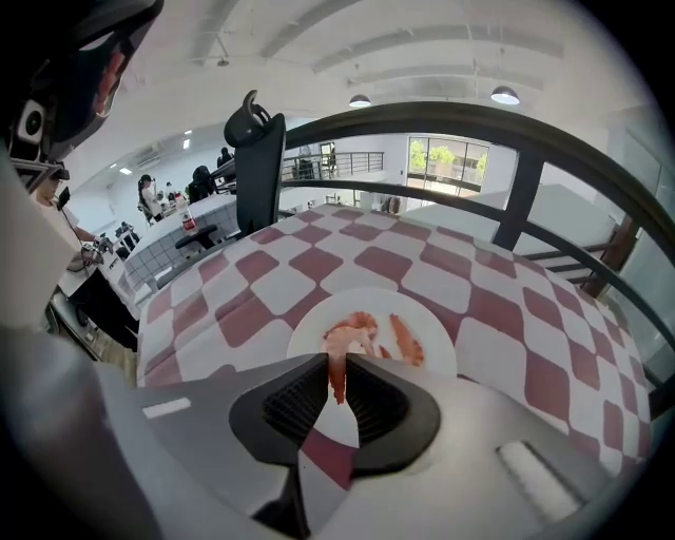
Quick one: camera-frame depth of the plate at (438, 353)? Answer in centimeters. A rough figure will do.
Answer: 12
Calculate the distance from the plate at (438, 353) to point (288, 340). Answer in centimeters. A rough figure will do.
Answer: 14
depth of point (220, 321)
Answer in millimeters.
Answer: 173
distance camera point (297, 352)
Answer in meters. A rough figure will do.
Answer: 0.14
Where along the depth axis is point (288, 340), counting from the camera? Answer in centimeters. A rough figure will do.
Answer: 15
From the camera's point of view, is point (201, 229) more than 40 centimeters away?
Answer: Yes
